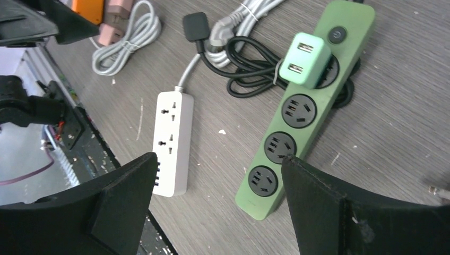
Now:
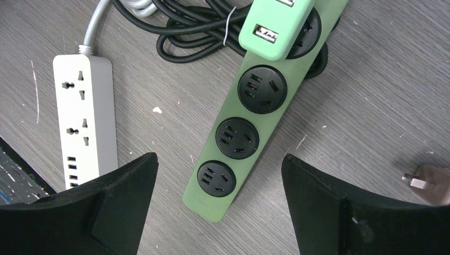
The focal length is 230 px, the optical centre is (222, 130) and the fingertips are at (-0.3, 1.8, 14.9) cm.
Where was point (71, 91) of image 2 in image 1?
[166, 115]
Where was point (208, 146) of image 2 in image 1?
[258, 154]
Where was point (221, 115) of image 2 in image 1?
[269, 131]
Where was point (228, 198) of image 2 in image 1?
[271, 198]
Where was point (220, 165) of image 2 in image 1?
[266, 169]
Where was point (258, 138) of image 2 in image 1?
[296, 147]
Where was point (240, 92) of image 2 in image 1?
[283, 113]
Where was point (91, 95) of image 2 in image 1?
[178, 118]
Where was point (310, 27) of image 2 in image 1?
[331, 67]
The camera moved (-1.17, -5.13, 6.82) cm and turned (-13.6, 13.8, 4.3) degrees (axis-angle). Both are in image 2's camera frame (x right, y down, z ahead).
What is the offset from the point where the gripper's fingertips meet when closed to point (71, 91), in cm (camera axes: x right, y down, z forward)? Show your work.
Match in image 1: (166, 115)
Lens distortion: small
Corrected for the turn = (166, 115) rotated by (13.6, -13.8, -4.3) degrees = (94, 61)
Disparity in y = 61 − 91 = -30 px
Pixels from centre = 61 − 130 = -69 px
Depth = (focal length × move down − pixels from centre × move ahead) ÷ disparity = (230 × (-5.13) − (-69) × 6.82) ÷ (-30) = (-1179.9 − (-470.58)) ÷ (-30) = -709.32 ÷ (-30) = 23.6 cm
Right of the camera = (x − centre x) × depth ÷ focal length = (71 − 222) × 23.6 ÷ 230 = -15.5 cm
Down from the camera = (y − centre y) × depth ÷ focal length = (91 − 130) × 23.6 ÷ 230 = -4.0 cm
Offset = (right, down, depth) − fingertips = (-15.5, -4.0, 23.6) − (-0.3, 1.8, 14.9) = (-15.2, -5.8, 8.7) cm
Between the fingers? no
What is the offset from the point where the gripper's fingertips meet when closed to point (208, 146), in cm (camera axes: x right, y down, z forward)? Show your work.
Match in image 1: (258, 154)
Lens distortion: small
Corrected for the turn = (258, 154) rotated by (13.6, -13.8, -4.3) degrees = (202, 98)
Disparity in y = 98 − 146 = -48 px
Pixels from centre = 98 − 130 = -32 px
Depth = (focal length × move down − pixels from centre × move ahead) ÷ disparity = (230 × (-5.13) − (-32) × 6.82) ÷ (-48) = (-1179.9 − (-218.24)) ÷ (-48) = -961.66 ÷ (-48) = 20.0 cm
Right of the camera = (x − centre x) × depth ÷ focal length = (208 − 222) × 20.0 ÷ 230 = -1.2 cm
Down from the camera = (y − centre y) × depth ÷ focal length = (146 − 130) × 20.0 ÷ 230 = 1.4 cm
Offset = (right, down, depth) − fingertips = (-1.2, 1.4, 20.0) − (-0.3, 1.8, 14.9) = (-0.9, -0.4, 5.1) cm
Between the fingers? no
